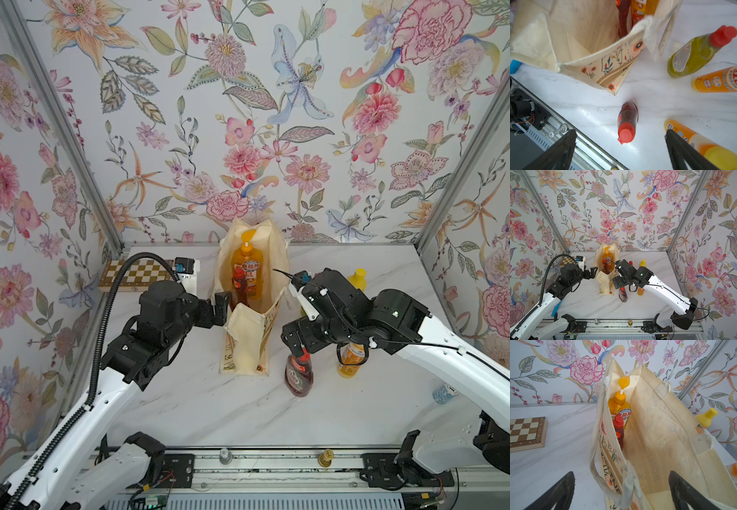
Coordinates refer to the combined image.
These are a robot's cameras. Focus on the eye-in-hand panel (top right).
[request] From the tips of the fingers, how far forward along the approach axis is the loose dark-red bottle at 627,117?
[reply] 8.1 centimetres
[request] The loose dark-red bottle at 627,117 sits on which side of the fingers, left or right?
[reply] Right
